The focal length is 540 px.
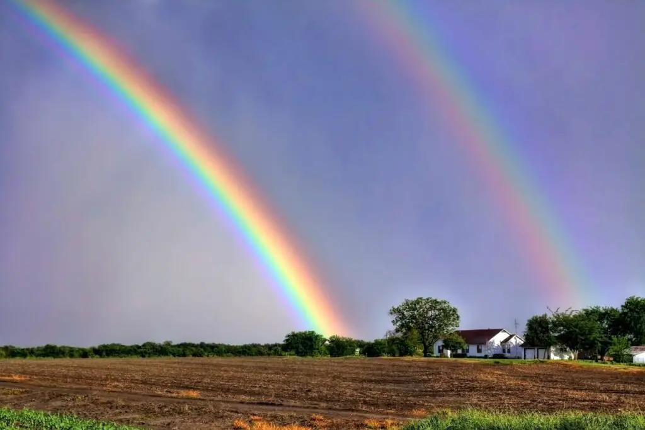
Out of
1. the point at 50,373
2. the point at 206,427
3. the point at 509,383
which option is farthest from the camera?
the point at 50,373

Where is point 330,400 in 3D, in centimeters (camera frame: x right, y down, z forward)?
(40, 929, 2706)

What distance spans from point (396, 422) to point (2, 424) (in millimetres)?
12304

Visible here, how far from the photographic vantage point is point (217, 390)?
3238 cm

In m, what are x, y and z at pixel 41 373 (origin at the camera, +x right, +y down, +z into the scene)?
(-26.50, 14.96, 50.81)

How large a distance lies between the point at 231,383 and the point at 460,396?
56.6 feet

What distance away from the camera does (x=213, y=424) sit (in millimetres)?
19422

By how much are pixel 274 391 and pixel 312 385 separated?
16.5 ft

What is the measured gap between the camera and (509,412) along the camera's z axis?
1953cm

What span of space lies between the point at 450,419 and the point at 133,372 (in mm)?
47417

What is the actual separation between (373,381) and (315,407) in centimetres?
1834

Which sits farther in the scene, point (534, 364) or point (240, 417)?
point (534, 364)

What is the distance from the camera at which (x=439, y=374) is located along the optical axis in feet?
162

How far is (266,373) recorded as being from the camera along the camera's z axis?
52719 mm

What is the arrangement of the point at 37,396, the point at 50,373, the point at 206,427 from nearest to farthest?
the point at 206,427, the point at 37,396, the point at 50,373

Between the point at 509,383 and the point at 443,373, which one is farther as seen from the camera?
the point at 443,373

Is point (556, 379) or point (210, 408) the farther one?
point (556, 379)

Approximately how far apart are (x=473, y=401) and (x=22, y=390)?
26643mm

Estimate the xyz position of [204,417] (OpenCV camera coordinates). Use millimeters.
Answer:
(-4660, 7979, 21281)

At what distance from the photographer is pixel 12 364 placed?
253 feet

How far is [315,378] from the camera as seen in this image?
44.5 metres

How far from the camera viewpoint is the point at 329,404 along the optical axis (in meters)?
25.2

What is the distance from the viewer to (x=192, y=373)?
168 ft
